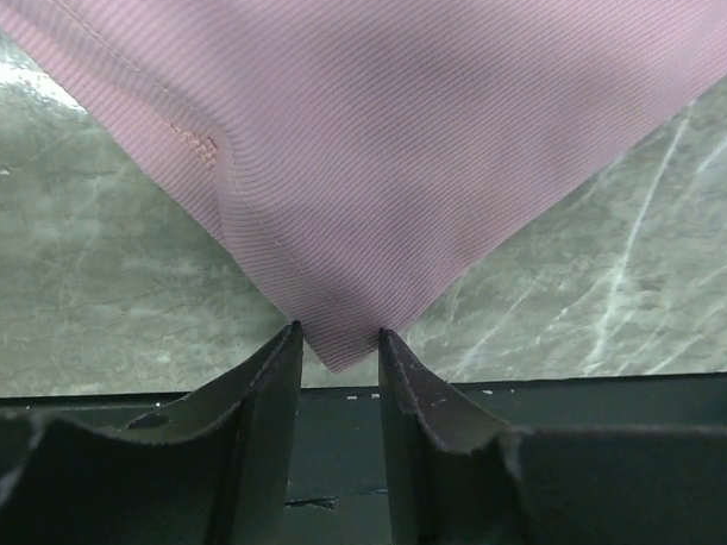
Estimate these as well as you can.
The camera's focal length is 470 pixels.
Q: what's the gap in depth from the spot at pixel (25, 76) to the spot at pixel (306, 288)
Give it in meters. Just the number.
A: 0.039
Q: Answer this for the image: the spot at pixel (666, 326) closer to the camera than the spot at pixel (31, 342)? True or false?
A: false
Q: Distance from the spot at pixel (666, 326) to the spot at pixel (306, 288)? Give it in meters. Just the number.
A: 0.177
